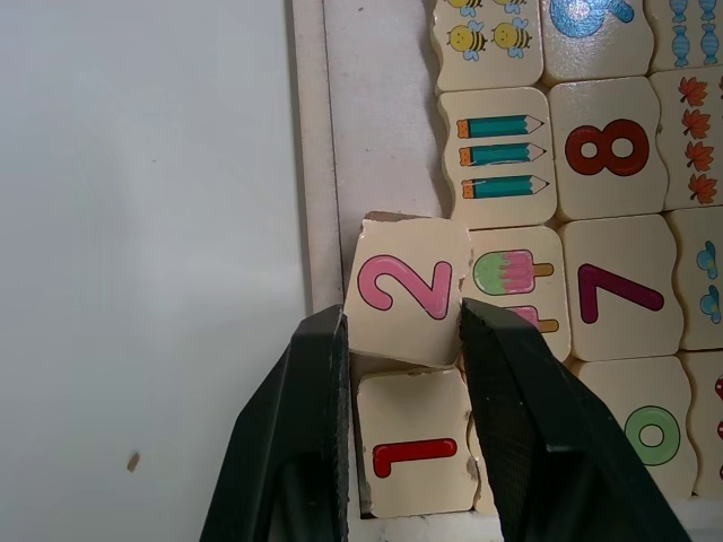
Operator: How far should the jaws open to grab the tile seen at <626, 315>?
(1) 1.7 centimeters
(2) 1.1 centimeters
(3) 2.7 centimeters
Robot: 3
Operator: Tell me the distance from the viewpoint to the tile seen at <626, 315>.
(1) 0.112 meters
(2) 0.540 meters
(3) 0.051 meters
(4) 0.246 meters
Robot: 1
